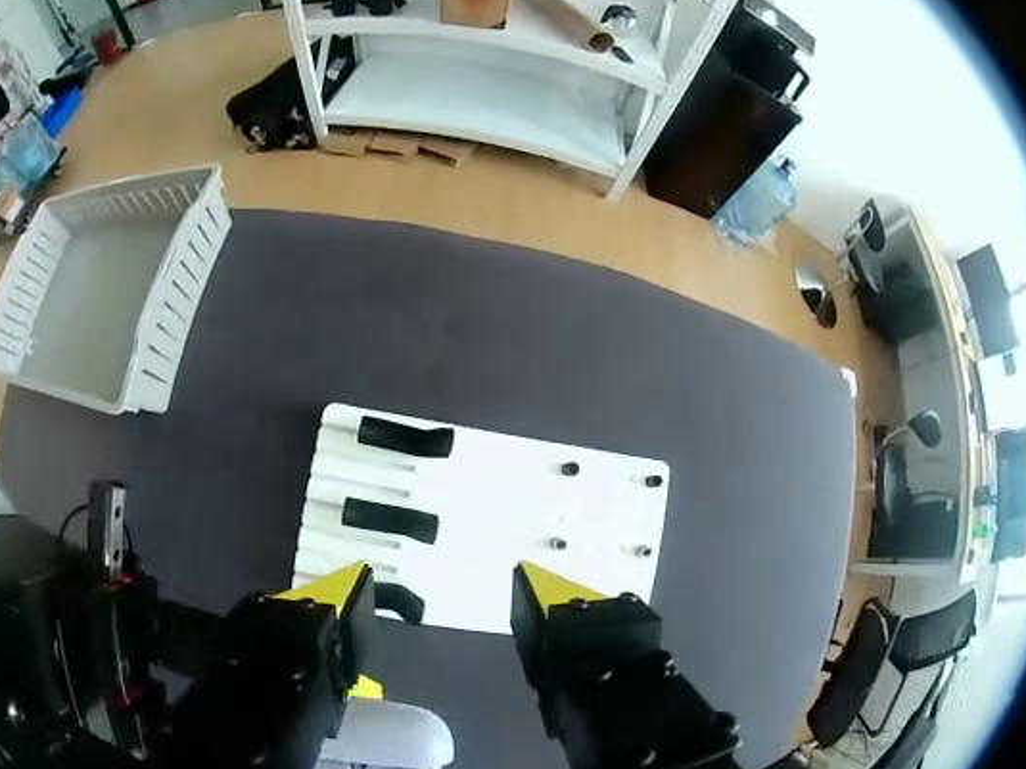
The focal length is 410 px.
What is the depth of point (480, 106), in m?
1.142
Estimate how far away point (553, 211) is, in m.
1.227
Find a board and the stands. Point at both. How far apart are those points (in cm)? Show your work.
Board: at (509, 522), depth ≈ 30.0 cm
Stands: at (407, 438), depth ≈ 28.6 cm
Gap across the image ≈ 9.9 cm
Depth gap = 30.0 − 28.6 = 1.4 cm
Distance = √(gap across the image² + depth gap²) = √(9.9² + 1.4²) = 10.0 cm
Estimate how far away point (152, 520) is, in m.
0.277
